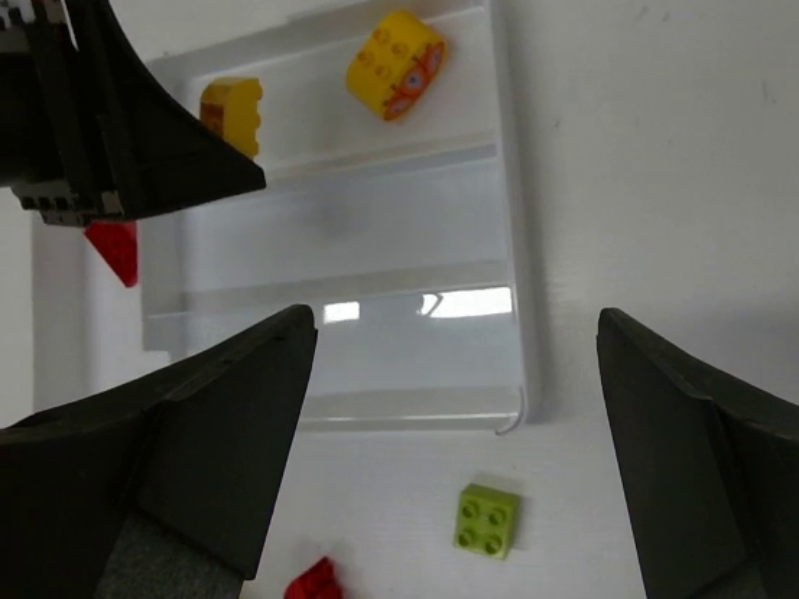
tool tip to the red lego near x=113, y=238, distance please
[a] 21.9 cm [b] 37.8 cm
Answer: [b]
